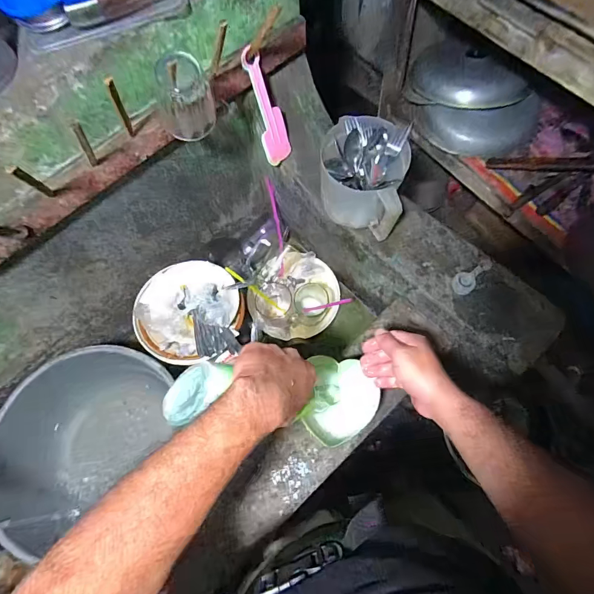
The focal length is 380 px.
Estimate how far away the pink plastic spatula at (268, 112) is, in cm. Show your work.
Edge pixels: (248, 44), (280, 164)
Physical span: about 20.6 cm
Apparent span = sqrt((280 - 248)^2 + (164 - 44)^2) = 124 px
Distance = focal length * physical span / apparent span = 380 * 20.6 / 124 = 63.1 cm
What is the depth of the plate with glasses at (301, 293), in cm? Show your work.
Edge pixels: (288, 244), (288, 340)
Physical span: about 22.9 cm
Apparent span = 340 - 244 = 96 px
Distance = focal length * physical span / apparent span = 380 * 22.9 / 96 = 90.6 cm
